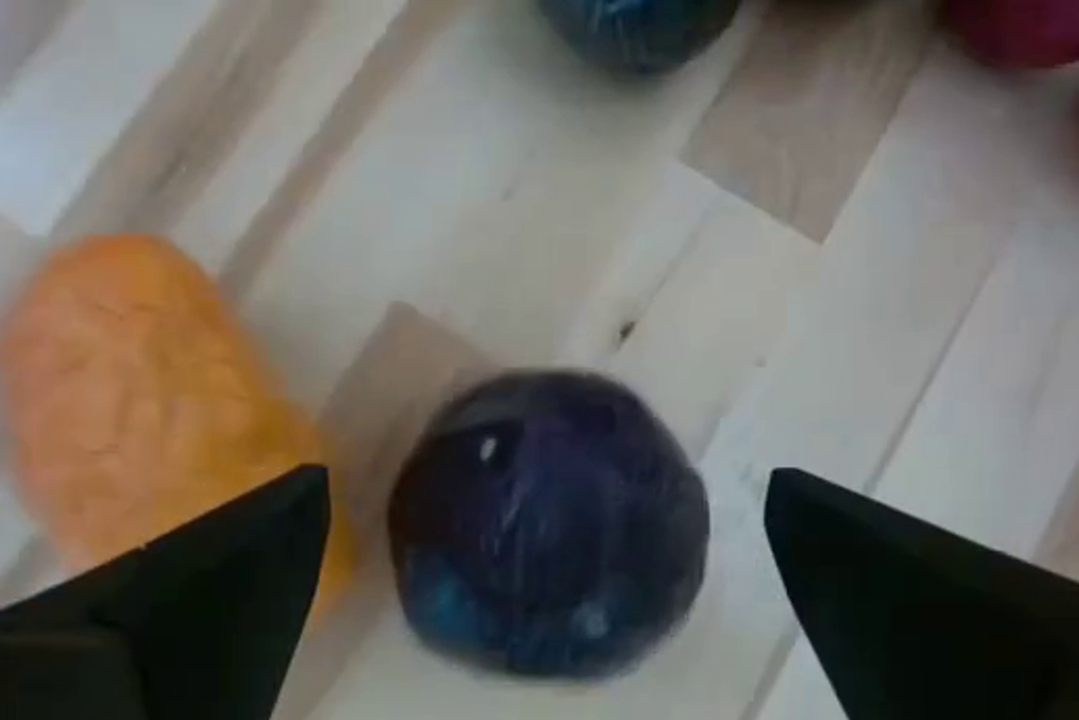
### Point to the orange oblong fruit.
[155, 426]

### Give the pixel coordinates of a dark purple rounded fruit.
[547, 524]

